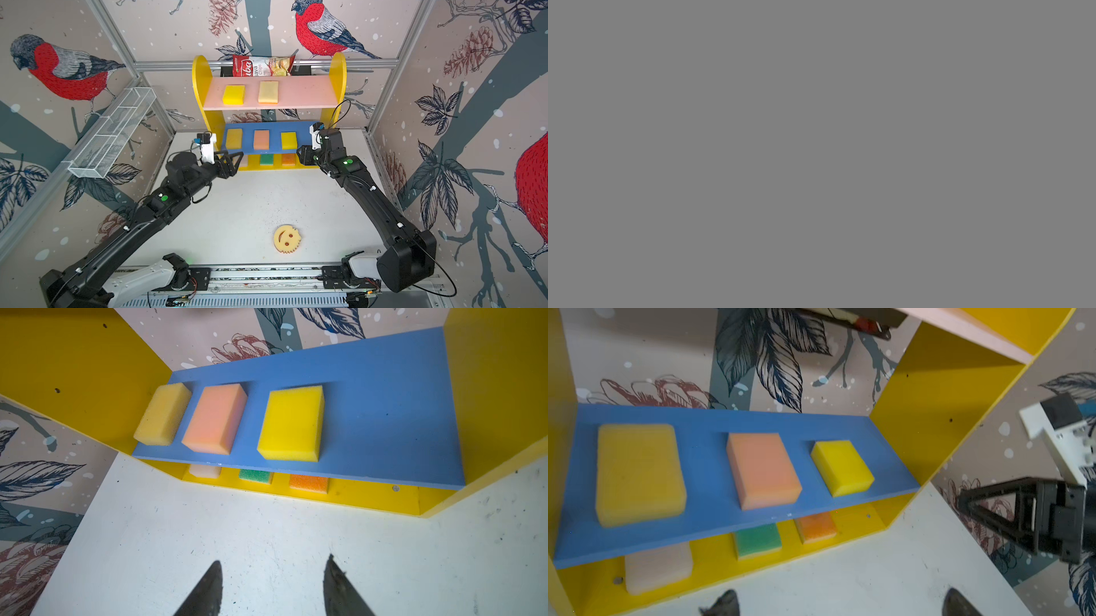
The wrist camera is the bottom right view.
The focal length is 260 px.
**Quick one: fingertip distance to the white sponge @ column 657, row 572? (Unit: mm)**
about 340 mm

